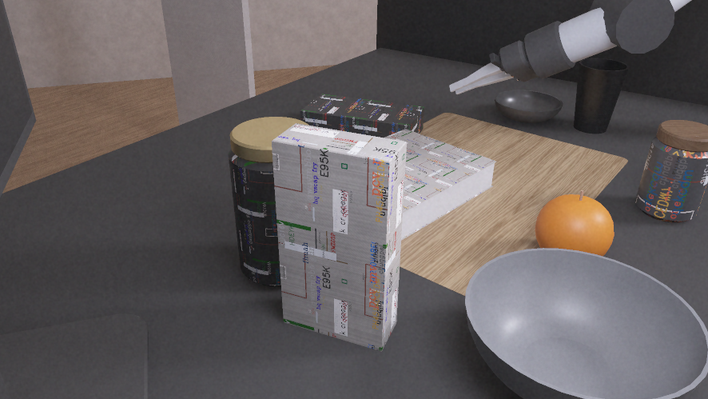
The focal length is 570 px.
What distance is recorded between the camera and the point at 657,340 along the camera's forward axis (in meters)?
0.445

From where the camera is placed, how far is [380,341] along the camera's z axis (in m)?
0.462

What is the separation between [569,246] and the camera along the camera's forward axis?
540mm

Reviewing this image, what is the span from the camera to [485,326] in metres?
0.461

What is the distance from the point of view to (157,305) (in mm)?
515

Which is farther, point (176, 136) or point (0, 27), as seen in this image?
point (176, 136)

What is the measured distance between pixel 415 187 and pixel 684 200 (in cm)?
29.3

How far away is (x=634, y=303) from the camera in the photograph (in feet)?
1.540

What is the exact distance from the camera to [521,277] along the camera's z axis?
0.495 metres

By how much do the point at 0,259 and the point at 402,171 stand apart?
1.408ft

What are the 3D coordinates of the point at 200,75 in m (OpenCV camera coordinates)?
(-0.680, -0.548, 2.531)

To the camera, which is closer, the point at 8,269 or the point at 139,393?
the point at 139,393

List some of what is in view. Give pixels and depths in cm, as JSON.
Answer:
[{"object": "box", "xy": [362, 115], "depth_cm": 83.4}, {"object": "jar", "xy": [675, 171], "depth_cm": 61.7}, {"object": "cup", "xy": [598, 93], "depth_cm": 84.0}]

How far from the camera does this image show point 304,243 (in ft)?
1.463

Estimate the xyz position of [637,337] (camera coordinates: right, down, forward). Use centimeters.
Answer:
(22.6, 11.0, 45.8)

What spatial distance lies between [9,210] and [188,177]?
204mm

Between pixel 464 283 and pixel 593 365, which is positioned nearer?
pixel 593 365

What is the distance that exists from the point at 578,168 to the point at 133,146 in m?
0.620
